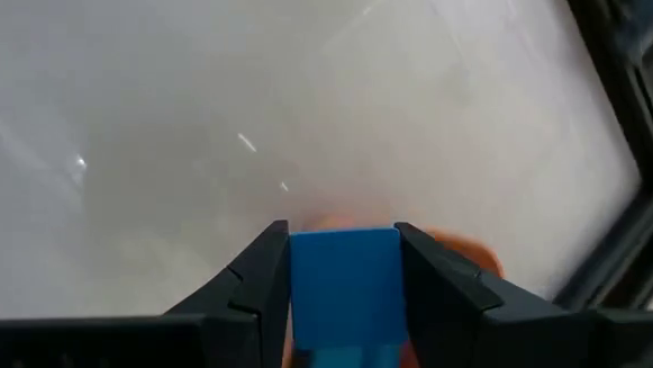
Need depth of the blue block seen at (344, 283) from the camera. Answer in millimetres. -> 92
Depth of the point at (497, 155) minus depth of the point at (389, 245), in millimetres? -> 184
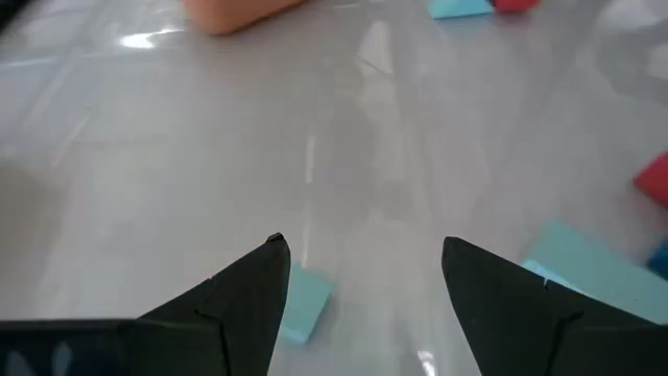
Need depth of the small mint block seen at (304, 306) from the camera. Answer in millimetres. -> 150
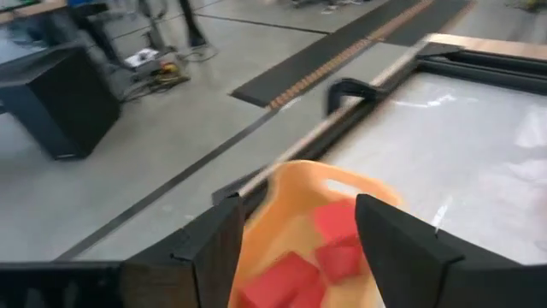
Need depth of the yellow-orange bin seen at (295, 183) from the camera. Answer in millimetres. -> 252
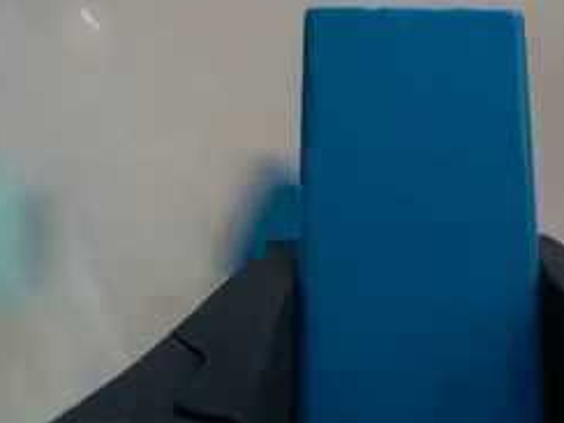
Need depth of the point at (95, 1) from the camera. Answer in millimetres. -> 209
